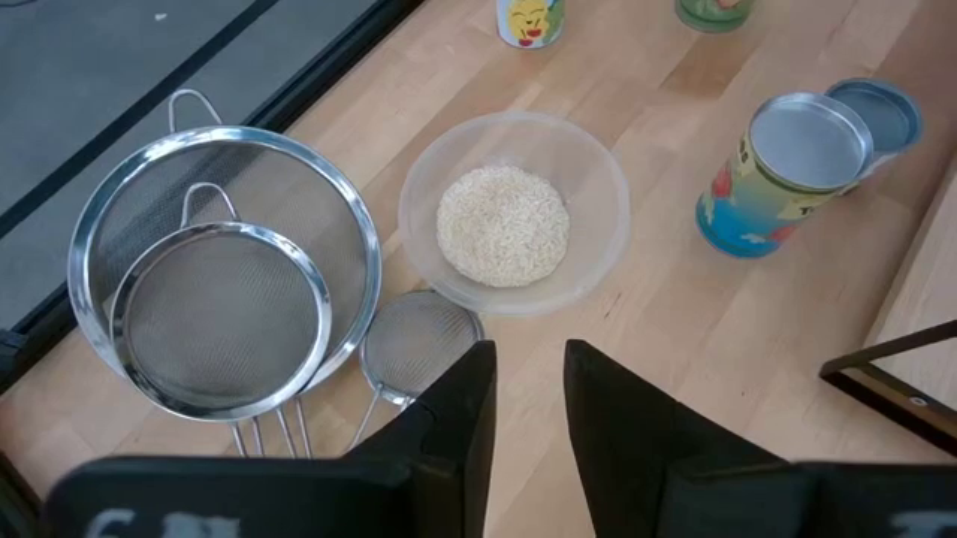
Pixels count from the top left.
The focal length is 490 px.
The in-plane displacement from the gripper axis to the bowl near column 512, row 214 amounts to 11 millimeters right and 27 millimeters down.
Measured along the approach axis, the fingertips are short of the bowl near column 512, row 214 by 264 millimeters.
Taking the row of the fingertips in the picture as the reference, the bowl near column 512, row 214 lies above it.
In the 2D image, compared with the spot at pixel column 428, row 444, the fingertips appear higher.
